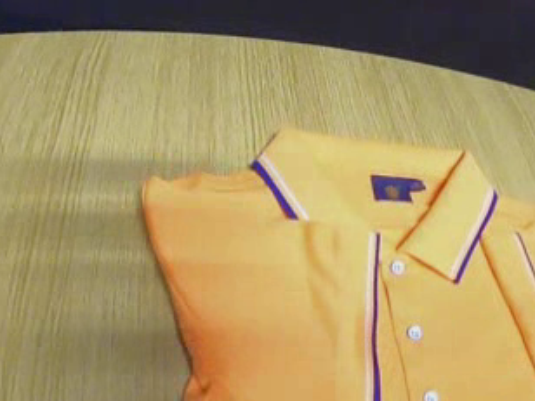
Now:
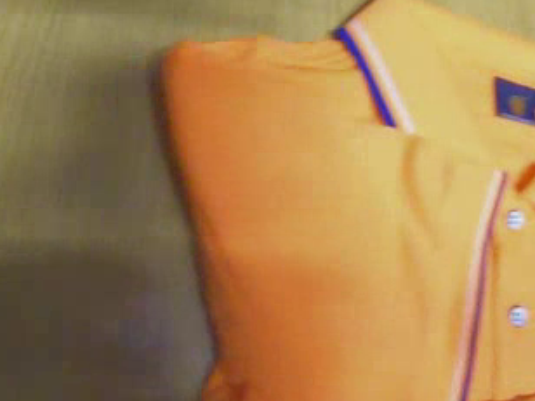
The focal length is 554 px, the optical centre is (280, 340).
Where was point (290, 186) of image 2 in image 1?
[229, 265]
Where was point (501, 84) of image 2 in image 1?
[377, 179]
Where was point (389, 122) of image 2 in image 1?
[292, 216]
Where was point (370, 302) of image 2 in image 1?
[294, 332]
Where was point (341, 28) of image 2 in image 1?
[255, 160]
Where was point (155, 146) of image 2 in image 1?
[143, 251]
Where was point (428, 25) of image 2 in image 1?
[314, 148]
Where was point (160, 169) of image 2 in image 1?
[147, 264]
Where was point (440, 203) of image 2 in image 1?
[334, 264]
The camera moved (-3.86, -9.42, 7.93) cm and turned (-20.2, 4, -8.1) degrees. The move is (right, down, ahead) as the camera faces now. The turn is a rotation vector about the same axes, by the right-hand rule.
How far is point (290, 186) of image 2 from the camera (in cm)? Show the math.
In image 1: (229, 265)
Lens distortion: too large to triangulate
Depth by eye ≈ 19.4 cm
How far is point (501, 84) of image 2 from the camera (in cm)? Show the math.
In image 1: (377, 179)
Lens distortion: too large to triangulate
Depth by eye ≈ 22.8 cm
